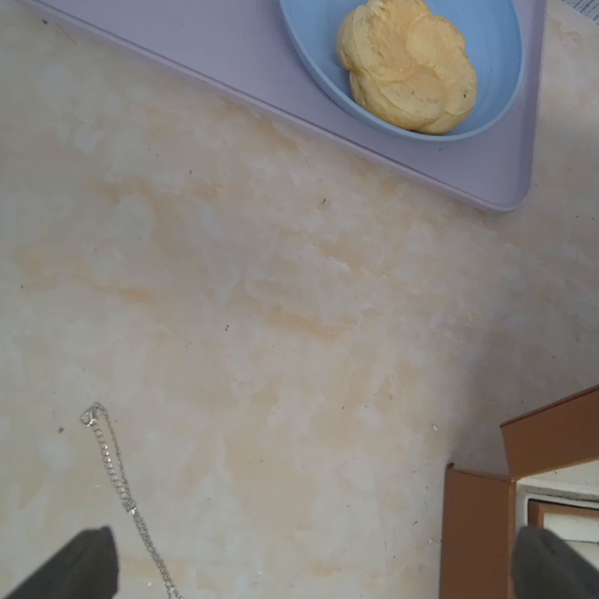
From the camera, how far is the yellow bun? 276 mm
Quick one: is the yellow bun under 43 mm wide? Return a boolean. False
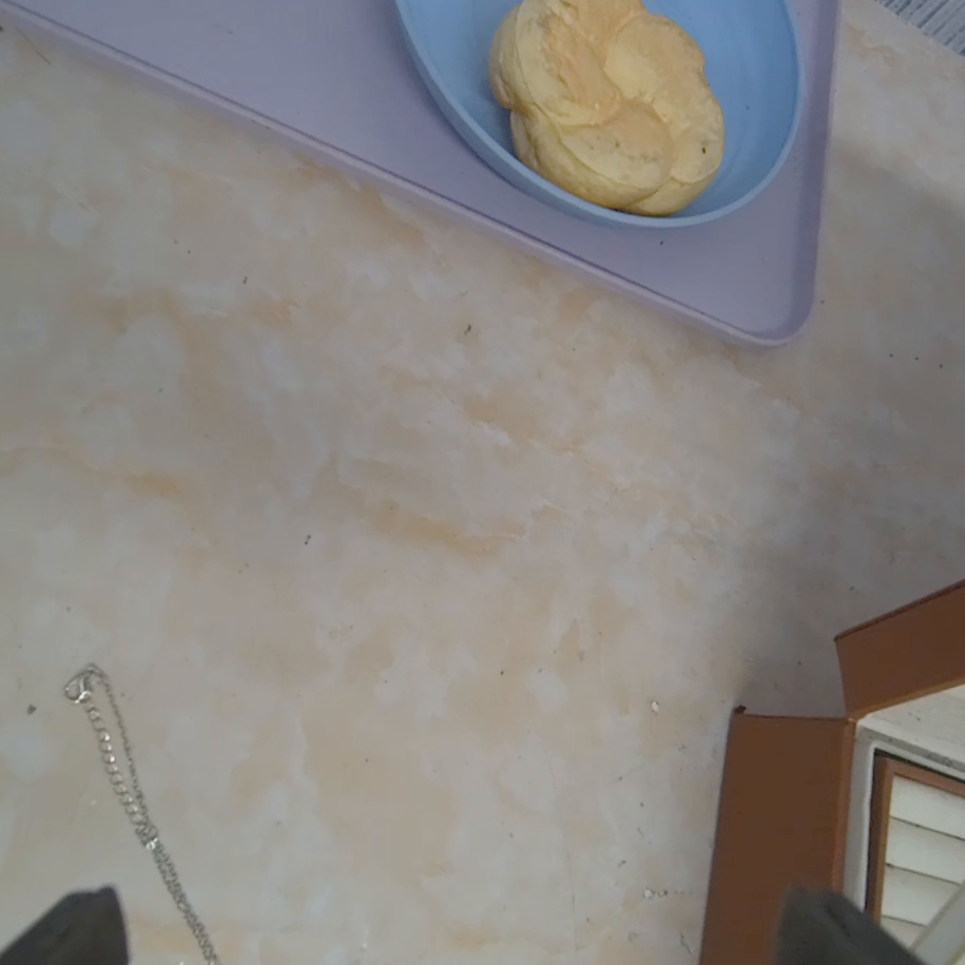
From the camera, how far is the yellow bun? 271 mm
